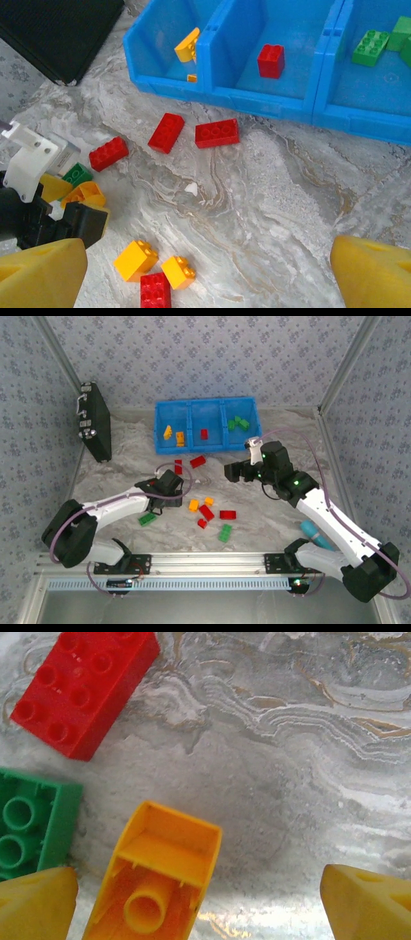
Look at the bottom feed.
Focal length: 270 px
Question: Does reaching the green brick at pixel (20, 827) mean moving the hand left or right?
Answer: Left.

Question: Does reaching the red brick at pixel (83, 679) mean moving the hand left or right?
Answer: Left.

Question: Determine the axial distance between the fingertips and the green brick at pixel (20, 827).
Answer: 1.9 cm.

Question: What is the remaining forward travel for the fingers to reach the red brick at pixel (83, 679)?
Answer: 4.7 cm.

